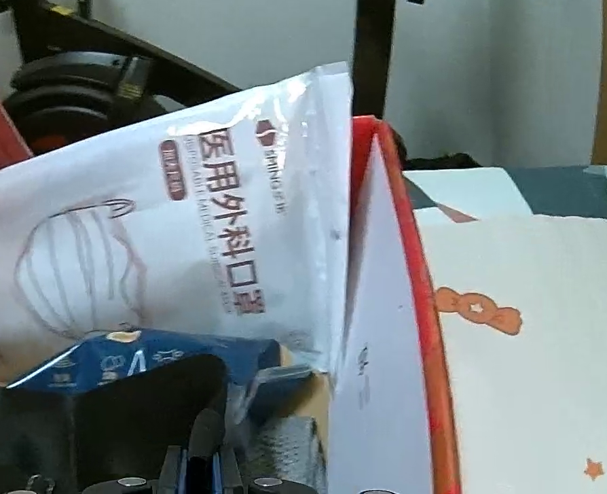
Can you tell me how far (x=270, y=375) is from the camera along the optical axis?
0.238 meters

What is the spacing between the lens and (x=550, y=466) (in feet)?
0.719

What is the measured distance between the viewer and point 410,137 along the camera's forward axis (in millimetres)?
1157

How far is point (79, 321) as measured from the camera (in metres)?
0.256

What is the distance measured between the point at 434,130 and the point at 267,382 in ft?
3.360

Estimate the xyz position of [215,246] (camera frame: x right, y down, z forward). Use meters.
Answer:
(-0.042, -0.001, 0.244)

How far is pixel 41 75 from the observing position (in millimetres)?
782

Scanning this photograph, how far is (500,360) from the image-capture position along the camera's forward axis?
274mm

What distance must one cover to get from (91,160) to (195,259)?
7.5 centimetres

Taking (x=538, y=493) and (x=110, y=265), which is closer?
(x=538, y=493)

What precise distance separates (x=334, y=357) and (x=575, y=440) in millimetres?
140

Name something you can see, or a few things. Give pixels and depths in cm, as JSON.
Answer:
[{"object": "white cartoon-print cloth", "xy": [597, 375], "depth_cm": 25.5}, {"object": "box", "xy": [393, 341], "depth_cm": 16.7}]

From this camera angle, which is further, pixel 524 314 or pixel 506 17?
pixel 506 17

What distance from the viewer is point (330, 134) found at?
0.725ft

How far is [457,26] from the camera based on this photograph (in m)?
0.978

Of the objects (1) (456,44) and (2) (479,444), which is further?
(1) (456,44)

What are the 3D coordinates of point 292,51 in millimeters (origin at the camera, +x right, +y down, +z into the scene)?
(-9, -416, 1027)

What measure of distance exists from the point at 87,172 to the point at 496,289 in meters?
0.255
